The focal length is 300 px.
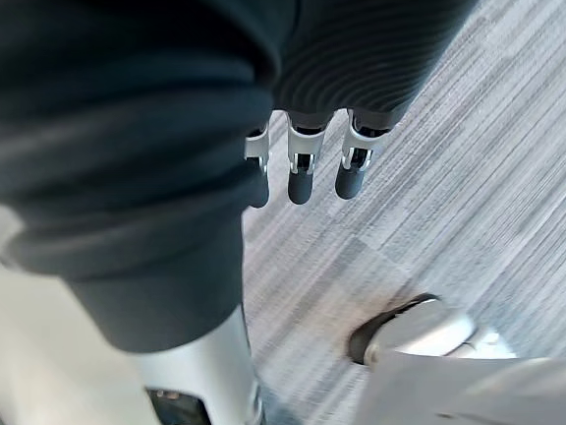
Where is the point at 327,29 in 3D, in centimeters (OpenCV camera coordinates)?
(0.8, -3.4, 5.7)

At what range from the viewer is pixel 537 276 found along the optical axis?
493 mm

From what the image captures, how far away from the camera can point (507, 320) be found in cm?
48.6

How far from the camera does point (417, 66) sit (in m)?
0.070

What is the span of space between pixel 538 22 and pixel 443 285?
1.827 ft

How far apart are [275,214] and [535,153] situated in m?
0.490

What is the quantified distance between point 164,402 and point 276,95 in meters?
0.076

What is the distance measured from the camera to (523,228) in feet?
1.686

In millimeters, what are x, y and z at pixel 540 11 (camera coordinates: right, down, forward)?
(515, -401, 596)

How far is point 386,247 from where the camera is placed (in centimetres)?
55.6

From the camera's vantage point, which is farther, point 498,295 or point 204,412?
point 498,295

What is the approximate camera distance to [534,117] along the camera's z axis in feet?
1.810

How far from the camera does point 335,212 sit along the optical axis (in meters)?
0.596

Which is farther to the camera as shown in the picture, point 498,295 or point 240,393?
point 498,295

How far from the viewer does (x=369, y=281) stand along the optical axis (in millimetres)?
547

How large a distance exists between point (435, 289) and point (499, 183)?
0.741 feet

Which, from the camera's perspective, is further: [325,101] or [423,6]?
[325,101]

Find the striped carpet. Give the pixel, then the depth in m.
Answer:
(490, 157), 0.553 m
